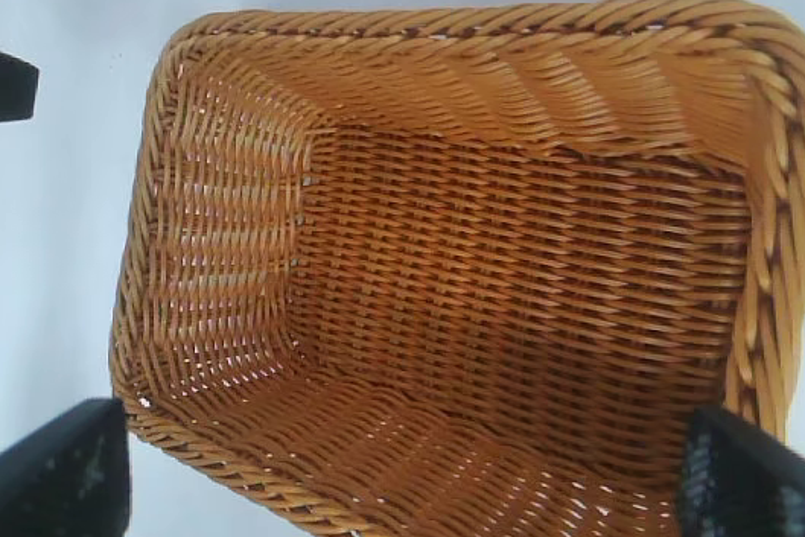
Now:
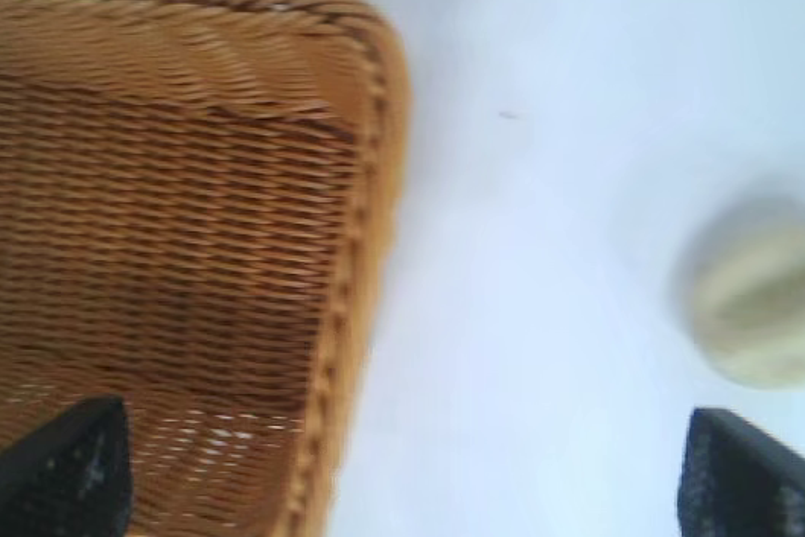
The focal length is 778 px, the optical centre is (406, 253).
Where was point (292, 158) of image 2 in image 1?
[649, 200]
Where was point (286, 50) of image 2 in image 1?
[657, 74]
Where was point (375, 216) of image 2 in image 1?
[786, 263]
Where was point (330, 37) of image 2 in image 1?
[724, 52]
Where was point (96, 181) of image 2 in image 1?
[441, 225]
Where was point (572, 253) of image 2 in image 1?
out of view
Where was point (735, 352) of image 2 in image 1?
out of view
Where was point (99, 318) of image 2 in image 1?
[444, 363]
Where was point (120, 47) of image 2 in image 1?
[471, 89]
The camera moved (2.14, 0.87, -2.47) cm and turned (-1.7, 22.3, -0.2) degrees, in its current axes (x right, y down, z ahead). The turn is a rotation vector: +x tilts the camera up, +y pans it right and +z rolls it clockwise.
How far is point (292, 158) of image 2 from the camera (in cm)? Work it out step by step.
Same point in image 1: (649, 200)
Lens distortion: small
Without the rotation = (649, 200) rotated by (1.7, -22.3, 0.2) degrees = (339, 179)
Parallax in x = 339 - 292 = 47 px
Pixels from centre = 339 - 406 = -67 px
Depth = (focal length * move right - pixels from centre * move ahead) / parallax = (778 * 2.14 - (-67) * (-2.47)) / 47 = (1664.92 - 165.49) / 47 = 1499.43 / 47 = 31.9 cm
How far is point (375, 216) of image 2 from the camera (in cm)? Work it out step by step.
Same point in image 1: (786, 263)
Lens distortion: small
Without the rotation = (786, 263) rotated by (1.7, -22.3, 0.2) degrees = (457, 240)
Parallax in x = 457 - 375 = 82 px
Pixels from centre = 457 - 406 = 51 px
Depth = (focal length * move right - pixels from centre * move ahead) / parallax = (778 * 2.14 - 51 * (-2.47)) / 82 = (1664.92 - (-125.97)) / 82 = 1790.89 / 82 = 21.8 cm
